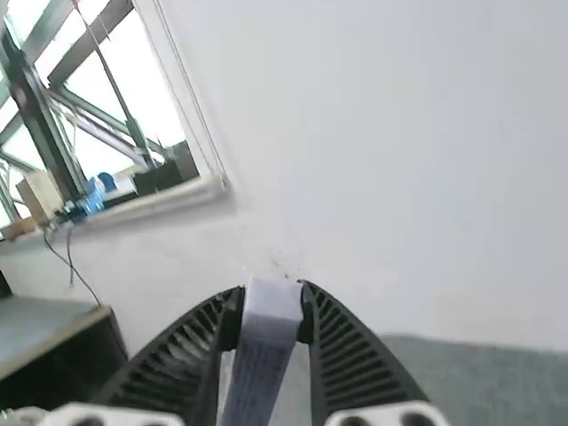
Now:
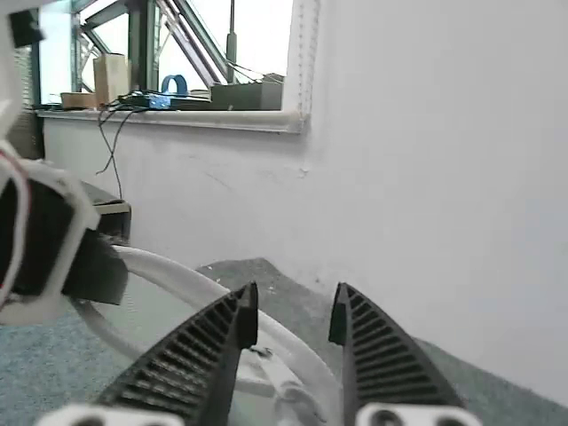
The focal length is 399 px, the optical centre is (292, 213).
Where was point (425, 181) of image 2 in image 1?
[338, 197]
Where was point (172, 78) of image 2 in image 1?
[96, 178]
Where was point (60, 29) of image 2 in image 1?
out of view
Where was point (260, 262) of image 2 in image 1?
hidden
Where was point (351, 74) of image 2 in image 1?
[242, 130]
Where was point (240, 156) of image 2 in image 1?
[184, 228]
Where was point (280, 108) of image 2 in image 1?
[199, 175]
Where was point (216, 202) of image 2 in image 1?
[182, 275]
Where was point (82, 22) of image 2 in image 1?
out of view
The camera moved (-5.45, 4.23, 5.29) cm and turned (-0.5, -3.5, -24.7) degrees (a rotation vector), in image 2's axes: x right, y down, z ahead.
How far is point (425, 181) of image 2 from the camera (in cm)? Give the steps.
Same point in image 1: (338, 197)
Lens distortion: small
With the camera's turn undone = (338, 197) rotated by (0.5, 3.5, 24.7) degrees = (365, 220)
Shift in x = 365 - 425 = -60 px
Pixels from centre = 365 - 292 = 73 px
Depth = (focal length * move right - pixels from centre * move ahead) / shift = (399 * (-5.45) - 73 * 5.29) / (-60) = (-2174.55 - 386.17) / (-60) = -2560.72 / (-60) = 42.7 cm
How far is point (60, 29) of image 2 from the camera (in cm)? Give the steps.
Same point in image 1: out of view, so can't triangulate
Estimated depth ~ 175.7 cm
